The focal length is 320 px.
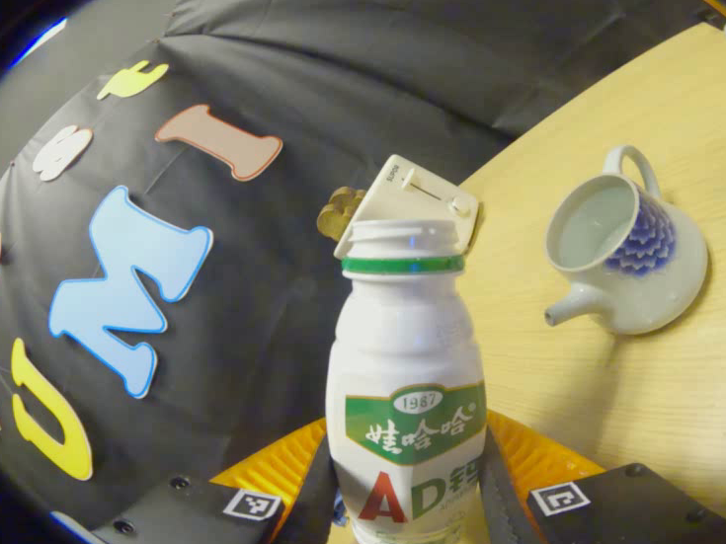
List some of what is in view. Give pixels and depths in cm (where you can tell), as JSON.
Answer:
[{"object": "water bottle", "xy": [407, 391]}, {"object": "teapot", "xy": [624, 258], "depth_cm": 10.6}]

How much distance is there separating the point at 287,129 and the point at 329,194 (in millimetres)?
234

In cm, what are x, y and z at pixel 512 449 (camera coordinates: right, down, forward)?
(5.2, 7.5, 9.0)

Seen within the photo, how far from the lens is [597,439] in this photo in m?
0.129

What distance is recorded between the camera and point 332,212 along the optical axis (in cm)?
50.6

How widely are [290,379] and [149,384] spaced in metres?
0.282

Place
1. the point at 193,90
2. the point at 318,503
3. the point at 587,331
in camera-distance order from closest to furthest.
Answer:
the point at 318,503 → the point at 587,331 → the point at 193,90

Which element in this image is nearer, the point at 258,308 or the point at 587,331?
the point at 587,331

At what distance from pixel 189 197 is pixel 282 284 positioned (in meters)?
0.289

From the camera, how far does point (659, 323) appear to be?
0.113 metres

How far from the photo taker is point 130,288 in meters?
0.488

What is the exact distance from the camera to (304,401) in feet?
1.777

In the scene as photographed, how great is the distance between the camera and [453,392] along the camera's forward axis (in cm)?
8.7

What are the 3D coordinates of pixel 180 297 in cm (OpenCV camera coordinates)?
(-34.0, 5.1, 51.8)

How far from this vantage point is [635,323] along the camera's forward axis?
12.3cm

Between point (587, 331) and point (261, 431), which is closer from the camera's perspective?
point (587, 331)

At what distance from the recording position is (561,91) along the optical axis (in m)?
0.505

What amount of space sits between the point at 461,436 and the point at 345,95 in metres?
0.854
